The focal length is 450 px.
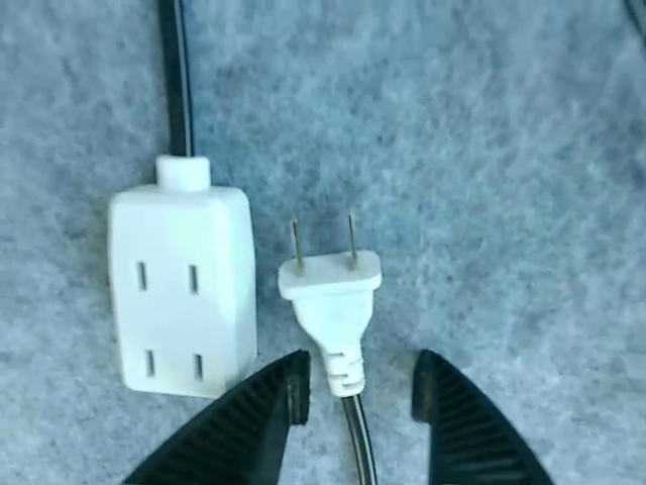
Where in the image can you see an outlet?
(181, 272)

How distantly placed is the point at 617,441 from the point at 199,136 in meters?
0.153

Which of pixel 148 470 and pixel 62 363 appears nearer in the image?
pixel 148 470

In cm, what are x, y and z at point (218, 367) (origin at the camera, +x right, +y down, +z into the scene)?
(-3.0, 3.2, 11.8)

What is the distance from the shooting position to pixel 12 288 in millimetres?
145

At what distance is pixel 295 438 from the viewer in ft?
0.488

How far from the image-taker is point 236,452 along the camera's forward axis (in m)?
0.088

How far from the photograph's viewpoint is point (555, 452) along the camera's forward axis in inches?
5.83

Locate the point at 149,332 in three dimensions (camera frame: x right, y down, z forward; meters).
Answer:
(-0.048, 0.023, 0.118)

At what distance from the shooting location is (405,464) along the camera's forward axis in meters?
0.159

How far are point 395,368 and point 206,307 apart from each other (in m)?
0.063

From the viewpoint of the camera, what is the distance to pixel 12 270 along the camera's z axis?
142mm

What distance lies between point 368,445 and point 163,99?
0.380 ft

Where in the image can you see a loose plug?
(332, 293)

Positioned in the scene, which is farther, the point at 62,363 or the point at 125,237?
the point at 62,363

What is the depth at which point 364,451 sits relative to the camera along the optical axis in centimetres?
14.2

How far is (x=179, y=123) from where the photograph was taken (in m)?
0.116

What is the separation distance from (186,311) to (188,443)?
0.035 metres
